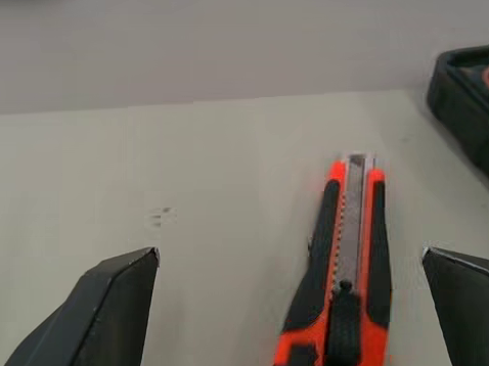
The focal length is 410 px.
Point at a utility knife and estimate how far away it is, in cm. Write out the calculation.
Pixel: (336, 303)
Endpoints: (298, 286), (390, 309)
Size in the image = √((390 - 298)² + (309 - 286)²) = 95 px
True size ≈ 3.6 cm
Distance = focal length · true size / size in the image = 410 · 3.6 / 95 = 15.5 cm
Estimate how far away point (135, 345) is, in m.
0.09
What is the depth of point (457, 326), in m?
0.09
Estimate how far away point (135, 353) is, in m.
0.08
